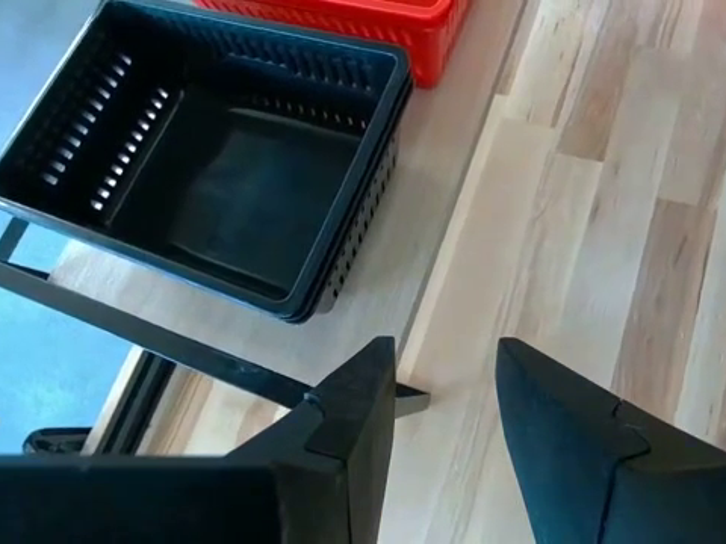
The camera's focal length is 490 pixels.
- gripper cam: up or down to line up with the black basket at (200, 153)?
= up
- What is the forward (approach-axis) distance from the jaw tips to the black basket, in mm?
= 171
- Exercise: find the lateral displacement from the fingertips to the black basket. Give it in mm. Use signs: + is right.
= -123
